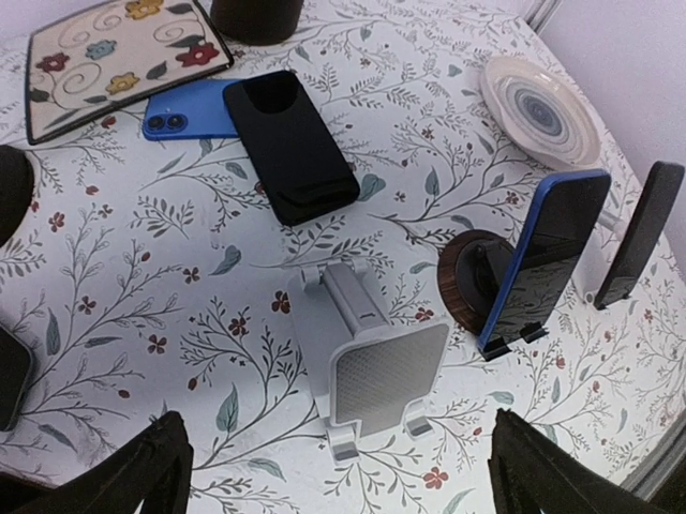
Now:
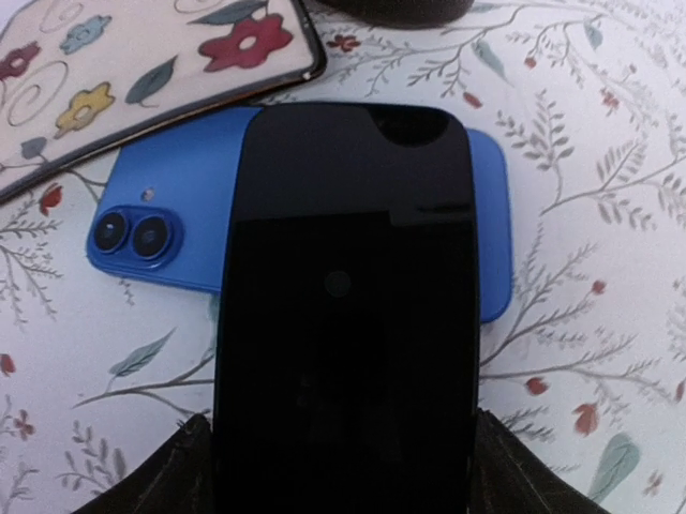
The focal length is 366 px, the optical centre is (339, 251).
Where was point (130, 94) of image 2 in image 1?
[148, 76]
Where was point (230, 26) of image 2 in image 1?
[188, 48]
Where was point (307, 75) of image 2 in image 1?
[227, 66]
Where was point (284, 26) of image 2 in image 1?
[214, 47]
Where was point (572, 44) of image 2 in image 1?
[349, 40]
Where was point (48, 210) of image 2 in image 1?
[108, 126]
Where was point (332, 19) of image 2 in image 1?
[232, 43]
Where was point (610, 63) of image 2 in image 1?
[371, 45]
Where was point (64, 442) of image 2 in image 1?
[133, 207]
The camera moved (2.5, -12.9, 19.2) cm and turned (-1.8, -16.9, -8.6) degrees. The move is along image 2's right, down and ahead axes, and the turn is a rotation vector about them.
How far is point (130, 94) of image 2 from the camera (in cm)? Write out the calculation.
In image 1: (148, 76)
Lens distortion: too large to triangulate
Depth by eye: about 13.1 cm
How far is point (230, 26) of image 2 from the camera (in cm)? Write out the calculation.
In image 1: (188, 48)
Lens distortion: too large to triangulate
Depth by eye: about 14.2 cm
